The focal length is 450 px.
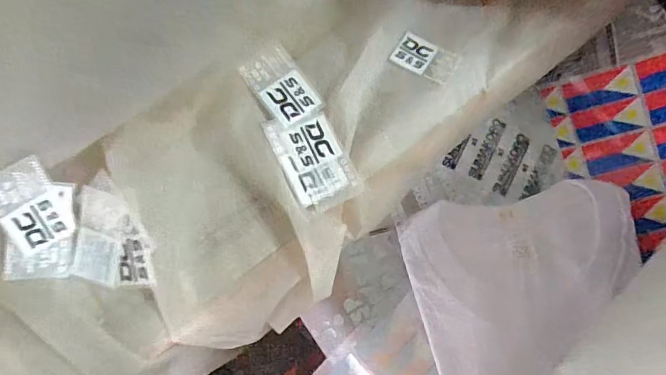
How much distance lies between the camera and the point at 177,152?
0.333 metres

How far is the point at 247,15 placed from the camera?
1.141ft

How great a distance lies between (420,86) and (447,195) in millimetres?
136

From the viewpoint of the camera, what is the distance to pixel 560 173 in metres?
0.435

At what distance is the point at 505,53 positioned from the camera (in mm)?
363

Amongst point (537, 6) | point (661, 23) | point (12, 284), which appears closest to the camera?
point (12, 284)

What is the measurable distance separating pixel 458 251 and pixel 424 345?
0.094 metres

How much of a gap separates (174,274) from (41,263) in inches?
3.79

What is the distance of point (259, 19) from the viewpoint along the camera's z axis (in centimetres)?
35.2

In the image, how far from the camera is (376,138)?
0.344m

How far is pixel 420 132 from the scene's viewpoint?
352 millimetres

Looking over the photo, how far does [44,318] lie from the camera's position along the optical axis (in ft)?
1.030

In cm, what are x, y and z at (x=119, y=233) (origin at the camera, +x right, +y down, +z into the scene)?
(-15.2, 3.3, 31.9)

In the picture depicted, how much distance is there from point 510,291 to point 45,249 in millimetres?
383

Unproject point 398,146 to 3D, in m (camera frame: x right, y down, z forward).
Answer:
(0.051, -0.032, 0.347)

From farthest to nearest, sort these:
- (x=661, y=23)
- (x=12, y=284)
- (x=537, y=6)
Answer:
(x=661, y=23) > (x=537, y=6) > (x=12, y=284)

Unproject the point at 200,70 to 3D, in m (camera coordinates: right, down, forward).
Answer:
(-0.100, -0.088, 0.337)

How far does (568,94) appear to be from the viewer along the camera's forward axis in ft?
1.455

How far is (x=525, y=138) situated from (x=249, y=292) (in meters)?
0.303

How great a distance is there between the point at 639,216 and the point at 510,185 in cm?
12.5

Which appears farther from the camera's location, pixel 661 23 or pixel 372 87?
pixel 661 23

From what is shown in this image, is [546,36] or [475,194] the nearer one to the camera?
[546,36]

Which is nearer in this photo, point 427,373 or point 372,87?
point 372,87
